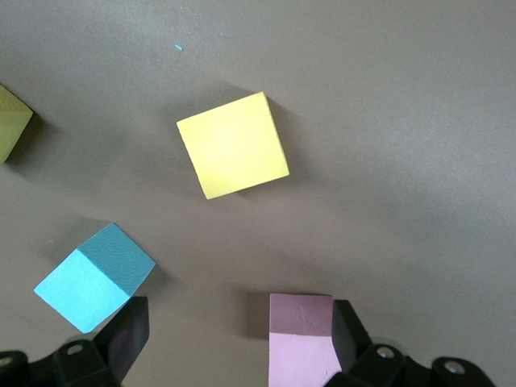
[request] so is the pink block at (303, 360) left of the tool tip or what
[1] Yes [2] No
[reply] 2
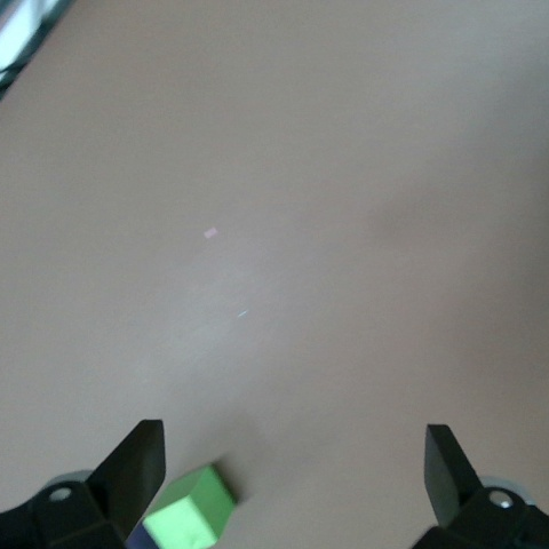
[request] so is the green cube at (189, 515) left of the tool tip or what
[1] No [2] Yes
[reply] 2
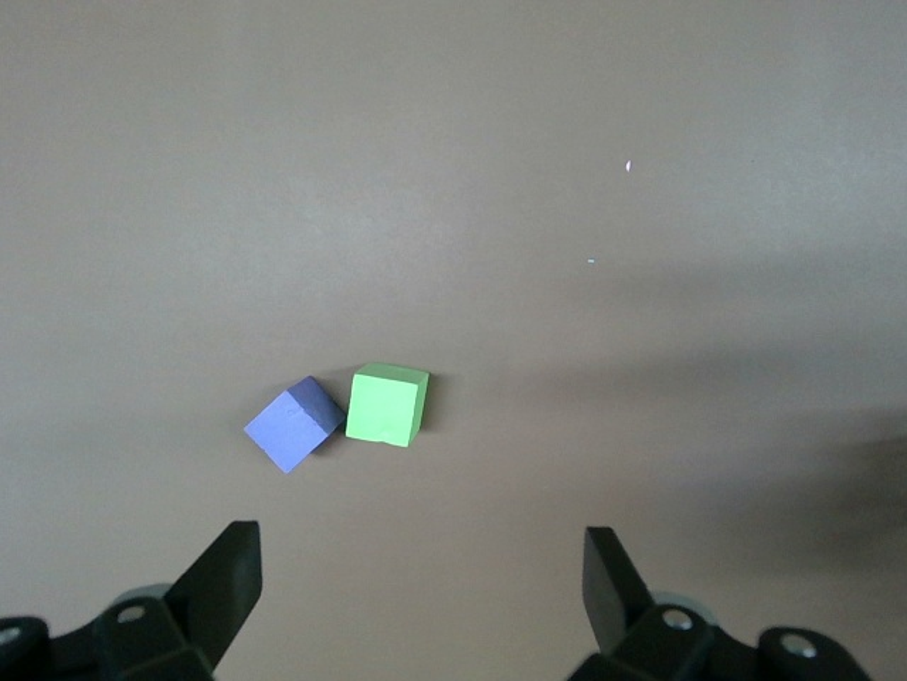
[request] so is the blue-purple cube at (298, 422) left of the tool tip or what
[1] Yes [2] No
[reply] 1
